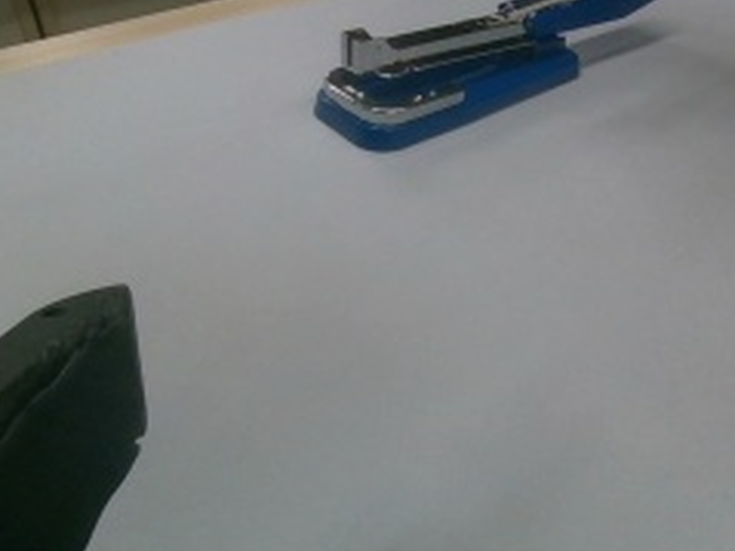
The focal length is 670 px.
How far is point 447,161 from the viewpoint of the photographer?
10.84 inches

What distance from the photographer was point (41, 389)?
0.070m

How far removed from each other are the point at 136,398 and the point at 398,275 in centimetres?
13.9

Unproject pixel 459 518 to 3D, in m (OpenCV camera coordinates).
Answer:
(0.021, 0.056, 0.155)

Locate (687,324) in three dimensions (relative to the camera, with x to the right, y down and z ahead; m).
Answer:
(0.097, 0.015, 0.201)

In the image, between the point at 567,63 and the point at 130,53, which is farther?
the point at 130,53

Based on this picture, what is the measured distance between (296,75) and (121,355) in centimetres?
27.9

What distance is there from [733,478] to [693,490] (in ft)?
0.038

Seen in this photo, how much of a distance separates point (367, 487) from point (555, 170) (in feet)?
0.529

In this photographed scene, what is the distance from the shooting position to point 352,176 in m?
0.267

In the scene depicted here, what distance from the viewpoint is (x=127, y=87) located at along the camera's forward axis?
0.333 meters

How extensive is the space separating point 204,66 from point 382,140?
0.420 feet

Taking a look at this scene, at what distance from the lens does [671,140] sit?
11.32 inches

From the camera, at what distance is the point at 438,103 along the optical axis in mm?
286

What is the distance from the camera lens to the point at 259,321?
20.6 centimetres

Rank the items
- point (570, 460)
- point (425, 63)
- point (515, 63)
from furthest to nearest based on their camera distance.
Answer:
point (515, 63) > point (425, 63) > point (570, 460)

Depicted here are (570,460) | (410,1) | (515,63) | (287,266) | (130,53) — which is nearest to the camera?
(570,460)

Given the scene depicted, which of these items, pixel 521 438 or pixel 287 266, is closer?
pixel 521 438

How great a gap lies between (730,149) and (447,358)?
0.177 m

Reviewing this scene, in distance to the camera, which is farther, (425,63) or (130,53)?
(130,53)

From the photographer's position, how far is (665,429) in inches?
6.80

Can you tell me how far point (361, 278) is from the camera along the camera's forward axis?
0.220 metres

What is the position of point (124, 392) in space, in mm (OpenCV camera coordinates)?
(-31, 15, 86)
